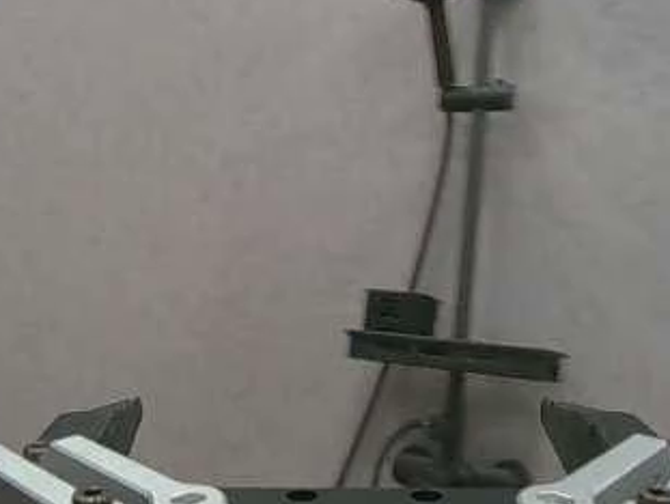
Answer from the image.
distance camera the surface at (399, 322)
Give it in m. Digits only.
1.17
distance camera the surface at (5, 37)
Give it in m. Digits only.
1.80
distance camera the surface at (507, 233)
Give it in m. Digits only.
1.24
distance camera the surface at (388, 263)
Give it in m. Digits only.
1.32
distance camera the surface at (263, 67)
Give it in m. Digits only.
1.47
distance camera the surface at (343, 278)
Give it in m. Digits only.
1.35
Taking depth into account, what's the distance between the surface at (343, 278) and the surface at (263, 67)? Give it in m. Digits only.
0.41
